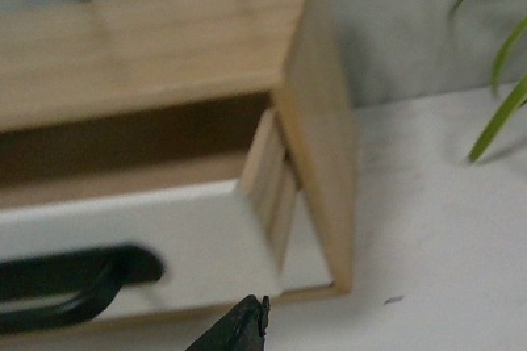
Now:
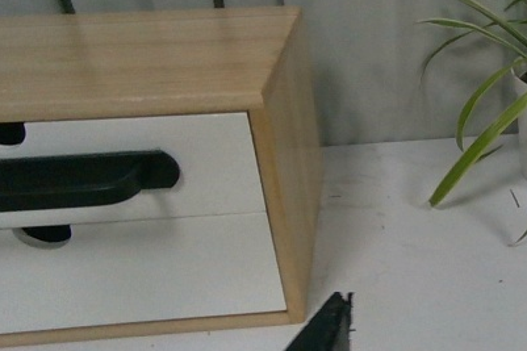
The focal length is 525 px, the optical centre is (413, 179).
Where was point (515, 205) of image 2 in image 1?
out of view
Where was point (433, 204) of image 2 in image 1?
[472, 160]
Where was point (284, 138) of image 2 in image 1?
[311, 111]
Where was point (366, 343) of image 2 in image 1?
[413, 311]
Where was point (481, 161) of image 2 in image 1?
[520, 109]
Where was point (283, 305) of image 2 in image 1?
[328, 279]
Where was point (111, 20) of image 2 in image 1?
[127, 1]
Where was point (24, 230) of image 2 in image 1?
hidden
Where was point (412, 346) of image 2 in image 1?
[460, 311]
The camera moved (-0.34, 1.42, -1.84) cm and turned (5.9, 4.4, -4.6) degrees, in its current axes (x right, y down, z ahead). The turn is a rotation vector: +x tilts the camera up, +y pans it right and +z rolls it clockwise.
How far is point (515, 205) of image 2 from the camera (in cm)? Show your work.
Match in image 1: out of view, so can't triangulate
Estimated depth ≈ 61.4 cm
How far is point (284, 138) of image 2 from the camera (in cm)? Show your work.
Match in image 1: (311, 111)
Lens distortion: small
With the camera's turn undone = (311, 111) rotated by (-5.9, -4.4, 4.6) degrees = (273, 155)
Shift in y = 155 − 138 = 17 px
Pixels from centre = 155 − 179 = -24 px
Depth = (focal length × move down − pixels from centre × move ahead) / shift = (525 × 1.42 − (-24) × (-1.84)) / 17 = (745.5 − 44.16) / 17 = 701.34 / 17 = 41.3 cm
